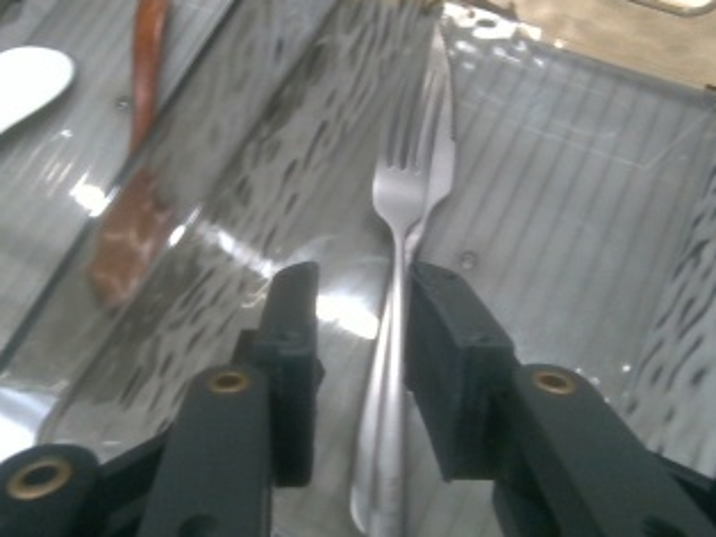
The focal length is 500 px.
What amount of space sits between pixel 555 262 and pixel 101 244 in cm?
17.3

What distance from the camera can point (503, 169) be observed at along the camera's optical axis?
0.737ft

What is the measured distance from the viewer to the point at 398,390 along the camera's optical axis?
0.190m

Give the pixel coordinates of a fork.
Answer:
(403, 258)

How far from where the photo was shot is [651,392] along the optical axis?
0.179 meters

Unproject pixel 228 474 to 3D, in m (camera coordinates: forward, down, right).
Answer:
(0.053, 0.022, -0.014)

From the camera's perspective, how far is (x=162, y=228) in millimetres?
174

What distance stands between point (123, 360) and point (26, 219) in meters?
0.134

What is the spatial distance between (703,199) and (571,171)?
2.08 inches

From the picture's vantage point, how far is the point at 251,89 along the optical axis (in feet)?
0.645

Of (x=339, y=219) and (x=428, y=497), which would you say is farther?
(x=339, y=219)

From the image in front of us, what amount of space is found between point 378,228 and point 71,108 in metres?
0.167

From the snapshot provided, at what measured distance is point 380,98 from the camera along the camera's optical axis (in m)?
0.235

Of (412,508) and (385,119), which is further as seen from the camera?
(385,119)

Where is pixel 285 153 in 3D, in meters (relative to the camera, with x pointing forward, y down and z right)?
(0.176, -0.041, -0.026)

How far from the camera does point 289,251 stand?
8.36 inches

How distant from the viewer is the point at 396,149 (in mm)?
228

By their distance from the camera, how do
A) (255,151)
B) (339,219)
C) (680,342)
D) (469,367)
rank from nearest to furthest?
(469,367) < (255,151) < (680,342) < (339,219)
